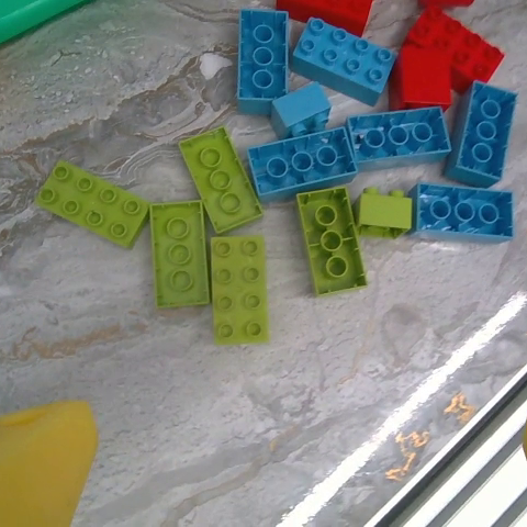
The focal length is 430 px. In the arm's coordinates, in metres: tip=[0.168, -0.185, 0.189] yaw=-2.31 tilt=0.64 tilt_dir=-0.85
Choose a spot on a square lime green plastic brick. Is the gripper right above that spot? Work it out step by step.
Square lime green plastic brick: at (239, 293)
Spot straight below the gripper: (284, 374)
Offset right in the image ≈ -0.028 m
Offset up in the image ≈ 0.048 m
Image right, in the arm's axes = (cos(yaw), sin(yaw)) = (cos(-2.31), sin(-2.31)) = (-0.674, -0.739)
Image up, in the arm's axes = (-sin(yaw), cos(yaw)) = (0.739, -0.674)
Move = offset right · image right + offset up · image up = -0.028 · (-0.674, -0.739) + 0.048 · (0.739, -0.674) = (0.054, -0.012) m
Target = tip + move = (0.168, -0.185) + (0.054, -0.012) = (0.222, -0.197) m
Distance to move = √(0.054² + (-0.012)²) = 0.055 m
Lined up (within 0.02 m)? 0.055 ≥ 0.02, so no
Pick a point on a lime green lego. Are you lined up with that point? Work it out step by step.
Lime green lego: at (74, 194)
Spot straight below the gripper: (284, 374)
Offset right in the image ≈ -0.131 m
Offset up in the image ≈ 0.108 m
Image right, in the arm's axes = (cos(yaw), sin(yaw)) = (cos(-2.31), sin(-2.31)) = (-0.674, -0.739)
Image up, in the arm's axes = (-sin(yaw), cos(yaw)) = (0.739, -0.674)
Move = offset right · image right + offset up · image up = -0.131 · (-0.674, -0.739) + 0.108 · (0.739, -0.674) = (0.168, 0.024) m
Target = tip + move = (0.168, -0.185) + (0.168, 0.024) = (0.336, -0.161) m
Distance to move = √(0.168² + 0.024²) = 0.170 m
Lined up (within 0.02 m)? 0.170 ≥ 0.02, so no
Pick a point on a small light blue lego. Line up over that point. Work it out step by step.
Small light blue lego: at (337, 59)
Spot straight below the gripper: (284, 374)
Offset right in the image ≈ 0.032 m
Offset up in the image ≈ 0.202 m
Image right, in the arm's axes = (cos(yaw), sin(yaw)) = (cos(-2.31), sin(-2.31)) = (-0.674, -0.739)
Image up, in the arm's axes = (-sin(yaw), cos(yaw)) = (0.739, -0.674)
Move = offset right · image right + offset up · image up = 0.032 · (-0.674, -0.739) + 0.202 · (0.739, -0.674) = (0.128, -0.160) m
Target = tip + move = (0.168, -0.185) + (0.128, -0.160) = (0.296, -0.345) m
Distance to move = √(0.128² + (-0.160)²) = 0.205 m
Lined up before the move (within 0.02 m)? 0.205 ≥ 0.02, so no
